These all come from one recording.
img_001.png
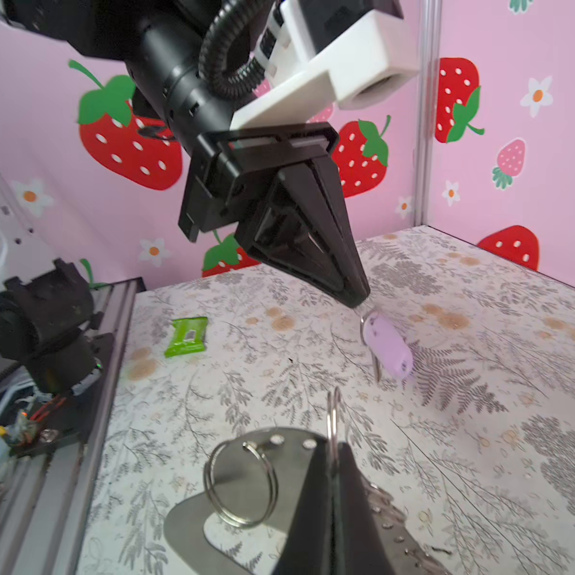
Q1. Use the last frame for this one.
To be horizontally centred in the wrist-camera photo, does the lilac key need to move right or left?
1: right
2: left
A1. 2: left

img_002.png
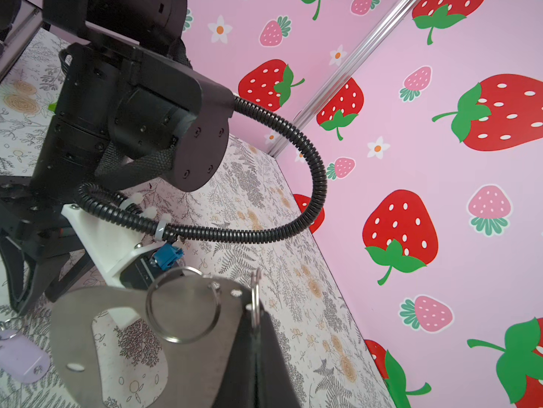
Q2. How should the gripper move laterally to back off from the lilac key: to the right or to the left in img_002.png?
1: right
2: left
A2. 1: right

